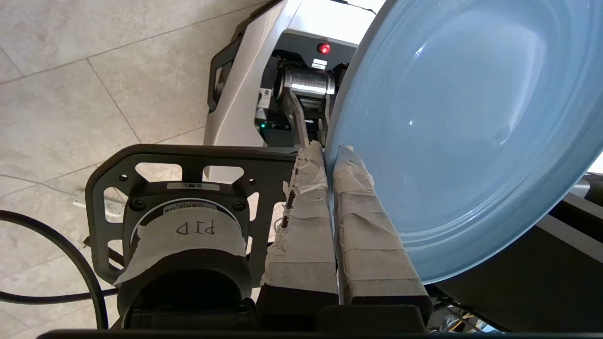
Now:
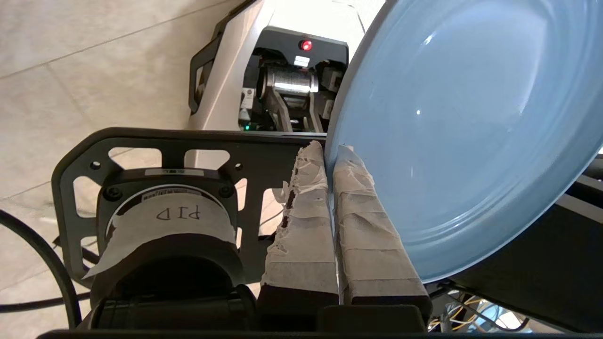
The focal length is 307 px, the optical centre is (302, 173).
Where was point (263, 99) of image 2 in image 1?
[279, 99]
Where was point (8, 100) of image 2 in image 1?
[51, 92]
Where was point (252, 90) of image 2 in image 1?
[269, 90]
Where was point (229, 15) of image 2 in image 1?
[250, 17]
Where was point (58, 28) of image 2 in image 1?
[96, 27]
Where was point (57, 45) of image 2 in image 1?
[95, 43]
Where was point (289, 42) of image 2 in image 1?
[307, 45]
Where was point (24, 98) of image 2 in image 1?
[65, 90]
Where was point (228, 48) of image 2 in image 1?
[250, 50]
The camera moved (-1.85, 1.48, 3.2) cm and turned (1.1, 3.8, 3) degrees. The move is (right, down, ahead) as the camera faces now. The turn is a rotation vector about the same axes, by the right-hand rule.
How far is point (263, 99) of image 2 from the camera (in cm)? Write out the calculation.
Same point in image 1: (279, 99)
Lens distortion: small
Without the rotation = (279, 99) rotated by (-1.1, -3.8, -3) degrees = (255, 107)
Shift in x = 255 - 263 = -8 px, too small to triangulate
Depth by eye ≈ 91.4 cm
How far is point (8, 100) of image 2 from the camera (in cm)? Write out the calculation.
Same point in image 1: (51, 92)
Lens distortion: small
Without the rotation = (51, 92) rotated by (-1.1, -3.8, -3) degrees = (12, 108)
Shift in y = 108 - 100 = 8 px, too small to triangulate
Depth by eye ≈ 85.9 cm
